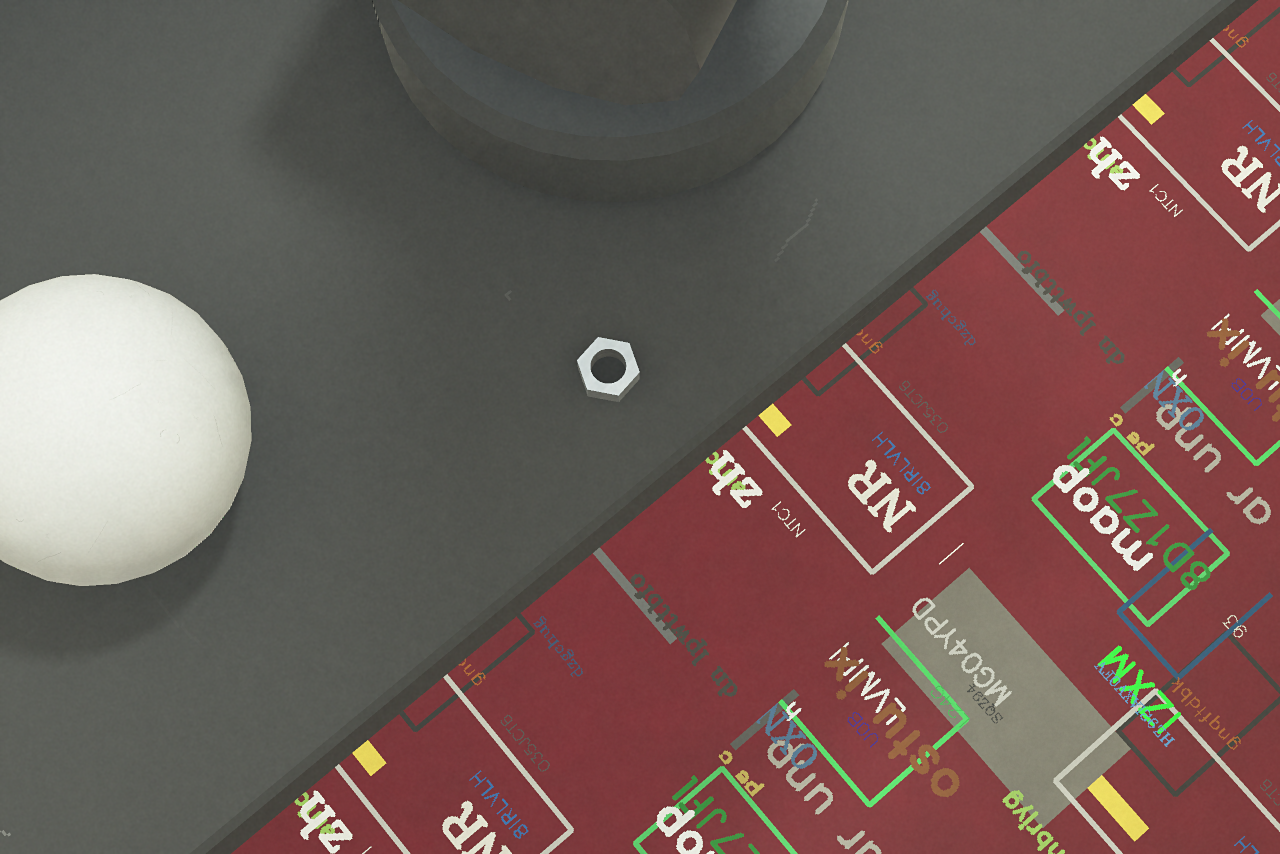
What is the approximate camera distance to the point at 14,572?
434 mm

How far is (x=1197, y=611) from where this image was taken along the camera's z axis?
1.349 m

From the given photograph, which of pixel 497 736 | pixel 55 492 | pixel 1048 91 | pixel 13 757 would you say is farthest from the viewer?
pixel 497 736

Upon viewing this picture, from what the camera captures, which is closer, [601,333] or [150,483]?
[150,483]

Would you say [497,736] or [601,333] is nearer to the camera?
[601,333]

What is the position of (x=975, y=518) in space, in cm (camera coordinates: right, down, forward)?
(24.2, 6.6, 136.4)

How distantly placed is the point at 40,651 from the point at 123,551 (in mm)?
57

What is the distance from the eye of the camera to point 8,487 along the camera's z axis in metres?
0.377

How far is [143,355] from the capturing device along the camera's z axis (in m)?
0.383

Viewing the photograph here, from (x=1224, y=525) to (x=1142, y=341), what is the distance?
0.146 metres

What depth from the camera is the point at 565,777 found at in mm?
1320

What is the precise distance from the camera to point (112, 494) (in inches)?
14.92

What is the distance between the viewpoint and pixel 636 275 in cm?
45.1

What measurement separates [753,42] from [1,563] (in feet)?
0.685

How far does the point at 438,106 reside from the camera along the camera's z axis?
0.434 meters

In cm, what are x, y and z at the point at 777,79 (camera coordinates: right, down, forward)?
(3.1, -7.8, 42.6)

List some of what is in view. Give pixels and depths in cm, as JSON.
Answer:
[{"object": "nut", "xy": [600, 352], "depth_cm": 44.1}]

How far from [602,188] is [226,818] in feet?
0.547
